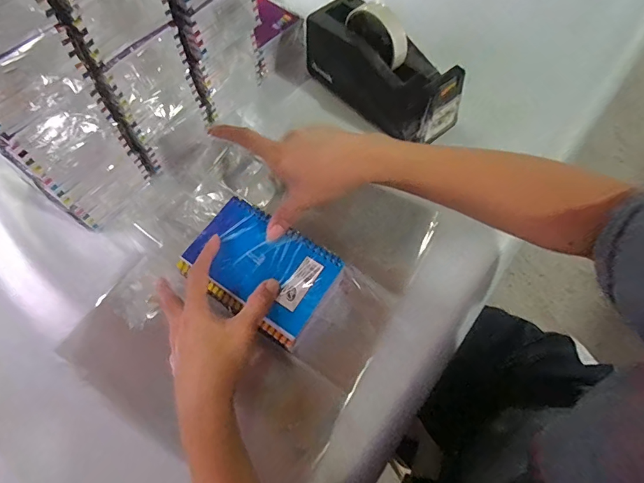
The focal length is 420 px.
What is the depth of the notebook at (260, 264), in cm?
39.0
